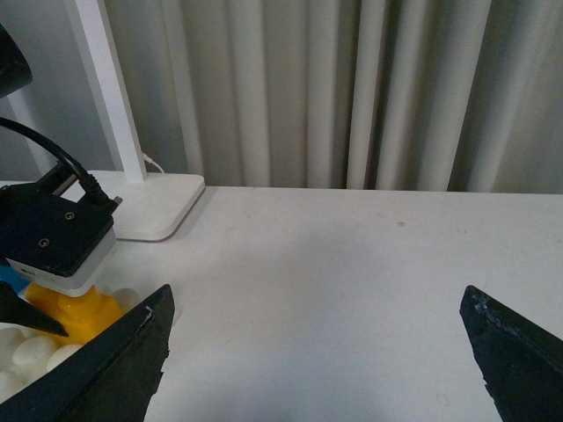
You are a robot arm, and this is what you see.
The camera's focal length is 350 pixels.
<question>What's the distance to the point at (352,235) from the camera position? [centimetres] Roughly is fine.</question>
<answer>43 centimetres.</answer>
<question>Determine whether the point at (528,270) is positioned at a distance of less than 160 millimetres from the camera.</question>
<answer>Nope.</answer>
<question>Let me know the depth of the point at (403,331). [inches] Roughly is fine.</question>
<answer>12 inches.</answer>
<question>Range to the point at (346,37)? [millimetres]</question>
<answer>470 millimetres.</answer>
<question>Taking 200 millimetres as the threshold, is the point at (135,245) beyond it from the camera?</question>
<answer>Yep.</answer>
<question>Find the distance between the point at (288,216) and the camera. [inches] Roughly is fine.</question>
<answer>18 inches.</answer>
